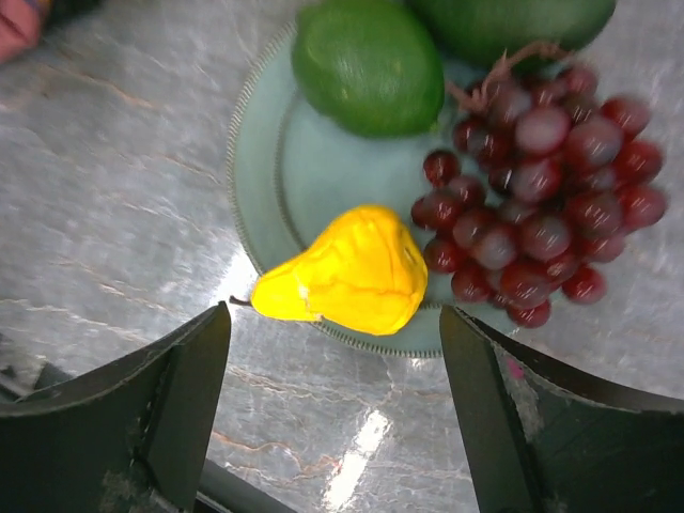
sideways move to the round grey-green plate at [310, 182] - left 0.6 inches
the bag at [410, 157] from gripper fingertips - bag not visible
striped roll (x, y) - striped roll not visible
